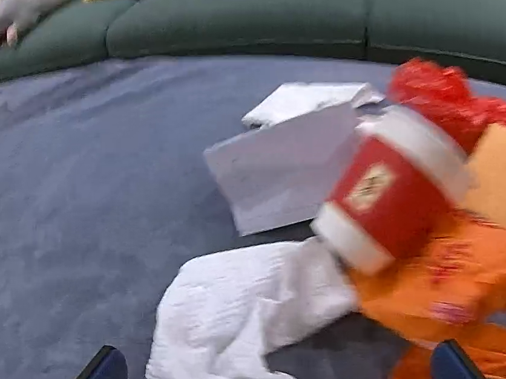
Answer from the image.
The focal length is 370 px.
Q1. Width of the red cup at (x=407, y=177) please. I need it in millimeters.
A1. It measures about 62 mm.

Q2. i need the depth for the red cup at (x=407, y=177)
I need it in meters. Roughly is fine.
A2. It's about 0.19 m away.

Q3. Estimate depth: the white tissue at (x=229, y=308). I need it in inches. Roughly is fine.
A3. About 8 in from the camera.

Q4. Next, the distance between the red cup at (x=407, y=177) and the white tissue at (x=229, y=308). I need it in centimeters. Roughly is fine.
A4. I'd say 12 cm.

